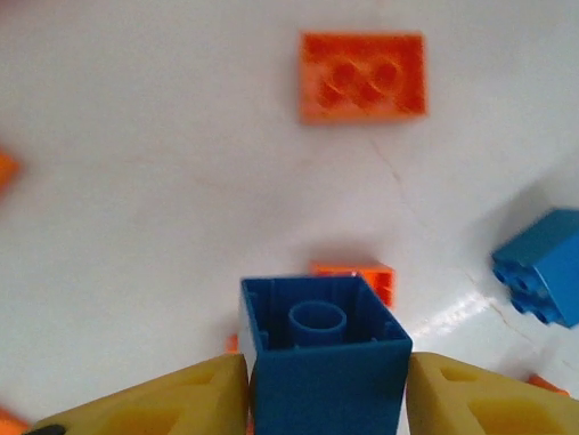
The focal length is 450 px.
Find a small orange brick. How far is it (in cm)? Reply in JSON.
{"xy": [360, 78], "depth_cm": 16.8}
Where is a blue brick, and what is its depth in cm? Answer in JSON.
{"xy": [327, 352], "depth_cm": 8.6}
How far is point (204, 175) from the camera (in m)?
0.182
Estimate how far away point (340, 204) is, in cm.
19.0
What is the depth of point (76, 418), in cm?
6.6
